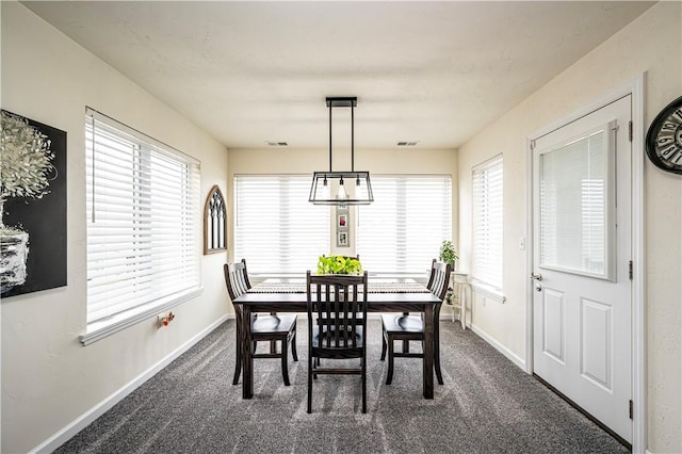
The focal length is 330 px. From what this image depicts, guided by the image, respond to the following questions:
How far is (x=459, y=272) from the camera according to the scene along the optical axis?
15.9ft

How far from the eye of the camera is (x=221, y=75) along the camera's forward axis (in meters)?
2.63

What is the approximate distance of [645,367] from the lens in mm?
1888

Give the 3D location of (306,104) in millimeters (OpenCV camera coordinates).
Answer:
(-343, -1208, 3232)

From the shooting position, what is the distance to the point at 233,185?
4.98 metres

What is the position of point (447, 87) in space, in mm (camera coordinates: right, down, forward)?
(932, -1223, 2871)

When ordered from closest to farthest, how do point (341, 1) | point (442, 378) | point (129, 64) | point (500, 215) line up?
point (341, 1) < point (129, 64) < point (442, 378) < point (500, 215)

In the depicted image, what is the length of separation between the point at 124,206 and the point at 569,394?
12.7 ft

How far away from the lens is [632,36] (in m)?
1.97

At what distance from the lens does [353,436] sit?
6.99ft

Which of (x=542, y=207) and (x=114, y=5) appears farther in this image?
(x=542, y=207)

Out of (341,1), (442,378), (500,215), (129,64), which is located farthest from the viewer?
(500,215)

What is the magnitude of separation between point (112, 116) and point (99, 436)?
2266 millimetres

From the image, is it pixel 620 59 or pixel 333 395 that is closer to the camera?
pixel 620 59

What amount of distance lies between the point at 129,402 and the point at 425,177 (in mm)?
4403

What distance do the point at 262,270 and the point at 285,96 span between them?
2.80 m

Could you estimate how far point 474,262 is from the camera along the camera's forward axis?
4508 mm

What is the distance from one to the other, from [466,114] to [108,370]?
4005 millimetres

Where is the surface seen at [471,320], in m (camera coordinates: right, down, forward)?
(1.78, 1.27, 4.44)

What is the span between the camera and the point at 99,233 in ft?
8.02

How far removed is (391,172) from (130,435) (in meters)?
4.20

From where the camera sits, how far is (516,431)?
2186 mm

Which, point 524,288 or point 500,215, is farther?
point 500,215
